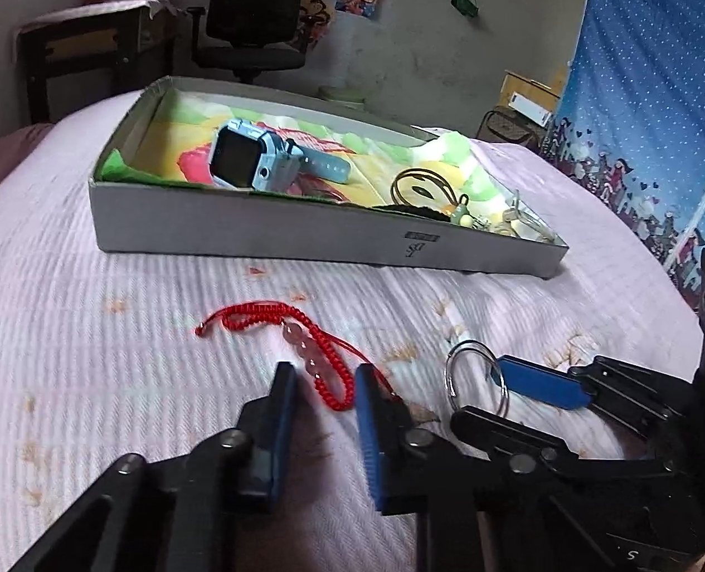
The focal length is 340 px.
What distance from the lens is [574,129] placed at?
108.9 cm

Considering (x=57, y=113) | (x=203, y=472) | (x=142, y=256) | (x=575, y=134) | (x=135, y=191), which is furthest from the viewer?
(x=575, y=134)

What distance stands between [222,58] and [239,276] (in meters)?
1.491

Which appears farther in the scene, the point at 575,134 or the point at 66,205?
the point at 575,134

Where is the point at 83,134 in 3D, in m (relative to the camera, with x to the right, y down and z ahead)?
(-0.255, -0.148, 0.230)

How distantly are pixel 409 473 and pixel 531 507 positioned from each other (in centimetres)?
3.1

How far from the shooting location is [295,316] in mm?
136

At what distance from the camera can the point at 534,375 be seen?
0.155 metres

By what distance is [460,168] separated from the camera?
390 millimetres

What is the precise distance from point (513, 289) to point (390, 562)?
0.200 metres

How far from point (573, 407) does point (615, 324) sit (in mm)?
177

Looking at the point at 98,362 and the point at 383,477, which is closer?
the point at 383,477

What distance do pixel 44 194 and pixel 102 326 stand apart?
0.134m

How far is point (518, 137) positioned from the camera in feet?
4.411

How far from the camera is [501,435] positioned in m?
0.120

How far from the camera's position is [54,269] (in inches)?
4.36

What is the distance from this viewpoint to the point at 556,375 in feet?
0.498

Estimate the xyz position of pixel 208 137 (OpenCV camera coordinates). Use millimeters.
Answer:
(-117, -124, 248)

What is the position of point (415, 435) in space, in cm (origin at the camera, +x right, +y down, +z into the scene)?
(1.7, 3.8, 8.2)

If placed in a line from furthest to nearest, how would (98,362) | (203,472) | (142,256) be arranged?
(142,256) → (98,362) → (203,472)

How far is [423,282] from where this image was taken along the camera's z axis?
197mm

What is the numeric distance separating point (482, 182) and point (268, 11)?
5.454 feet

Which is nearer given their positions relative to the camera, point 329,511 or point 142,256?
point 329,511
